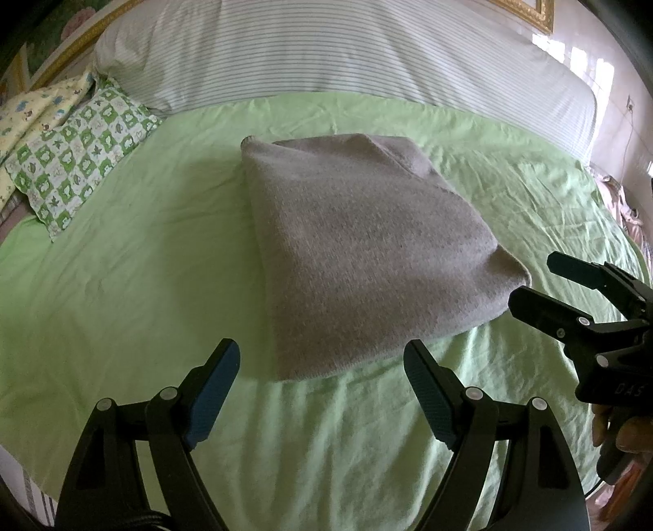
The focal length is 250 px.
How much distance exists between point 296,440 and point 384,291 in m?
0.12

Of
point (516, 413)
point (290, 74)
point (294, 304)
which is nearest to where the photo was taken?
point (516, 413)

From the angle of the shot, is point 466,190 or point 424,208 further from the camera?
point 466,190

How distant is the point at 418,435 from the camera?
0.494 feet

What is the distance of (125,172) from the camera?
1.086ft

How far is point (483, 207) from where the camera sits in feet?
1.03

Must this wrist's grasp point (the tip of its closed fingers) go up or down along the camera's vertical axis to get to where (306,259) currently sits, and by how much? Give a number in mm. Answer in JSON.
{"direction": "up", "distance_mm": 46}

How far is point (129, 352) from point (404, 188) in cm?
30.8

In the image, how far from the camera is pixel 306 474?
135 millimetres

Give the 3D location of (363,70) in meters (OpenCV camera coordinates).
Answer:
(0.080, -0.416, 0.386)

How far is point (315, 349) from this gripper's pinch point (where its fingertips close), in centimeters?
3.1

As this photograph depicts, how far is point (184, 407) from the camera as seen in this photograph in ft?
0.21

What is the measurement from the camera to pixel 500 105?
398 millimetres

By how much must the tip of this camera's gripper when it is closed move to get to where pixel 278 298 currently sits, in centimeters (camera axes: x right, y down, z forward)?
(-3.1, -1.9, 4.4)

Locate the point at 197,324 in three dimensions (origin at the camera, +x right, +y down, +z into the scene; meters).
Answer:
(-0.111, 0.044, 0.202)

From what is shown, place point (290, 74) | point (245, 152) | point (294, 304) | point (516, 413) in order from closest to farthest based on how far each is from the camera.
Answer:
point (516, 413) < point (294, 304) < point (245, 152) < point (290, 74)

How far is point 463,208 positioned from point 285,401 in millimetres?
232

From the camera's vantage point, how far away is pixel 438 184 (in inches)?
9.51

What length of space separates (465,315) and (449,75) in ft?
1.76

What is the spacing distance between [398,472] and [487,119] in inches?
27.32

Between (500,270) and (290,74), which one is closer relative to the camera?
(500,270)

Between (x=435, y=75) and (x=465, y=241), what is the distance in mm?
458

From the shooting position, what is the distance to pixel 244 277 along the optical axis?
0.759ft

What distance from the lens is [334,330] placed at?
0.16 meters

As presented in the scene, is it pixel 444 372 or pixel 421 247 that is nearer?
pixel 444 372

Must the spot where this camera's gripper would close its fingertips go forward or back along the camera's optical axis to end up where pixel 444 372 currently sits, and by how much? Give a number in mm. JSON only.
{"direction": "back", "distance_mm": 45}

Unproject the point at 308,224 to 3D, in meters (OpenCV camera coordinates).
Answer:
(-0.012, -0.040, 0.197)
